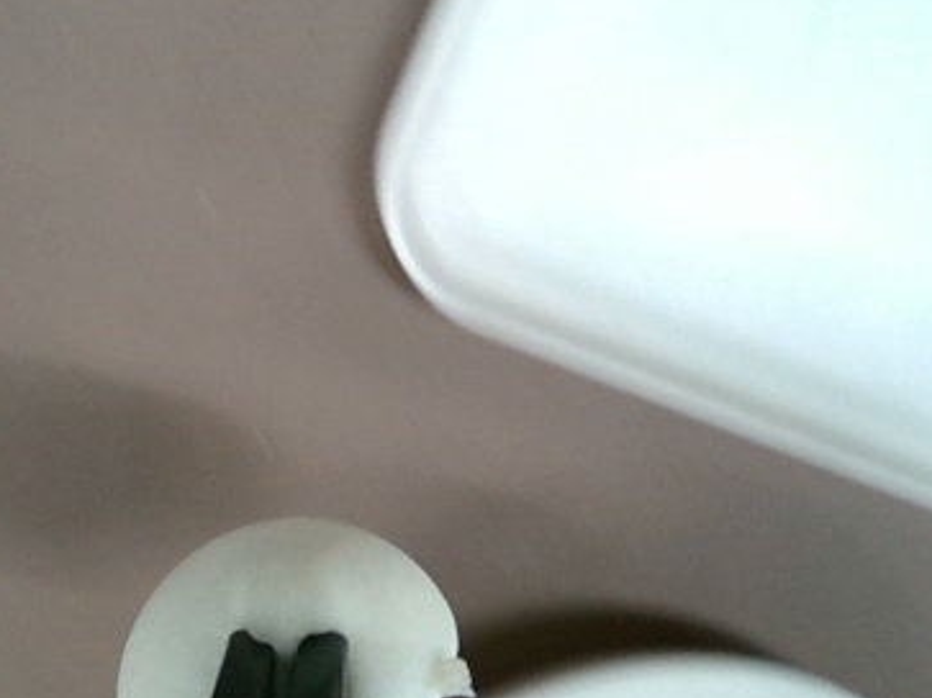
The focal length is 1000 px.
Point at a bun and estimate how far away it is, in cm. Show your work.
Position in the image: (283, 614)
Edges: (132, 628), (455, 628)
Apparent size = 455 - 132 = 323 px
Real size ≈ 5.6 cm
Distance = focal length × real size / apparent size = 1000 × 5.6 / 323 = 17.3 cm
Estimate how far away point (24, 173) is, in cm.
22.0
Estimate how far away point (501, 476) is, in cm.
25.1
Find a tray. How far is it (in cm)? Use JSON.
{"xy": [802, 165], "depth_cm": 23.5}
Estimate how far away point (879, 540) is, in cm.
26.7
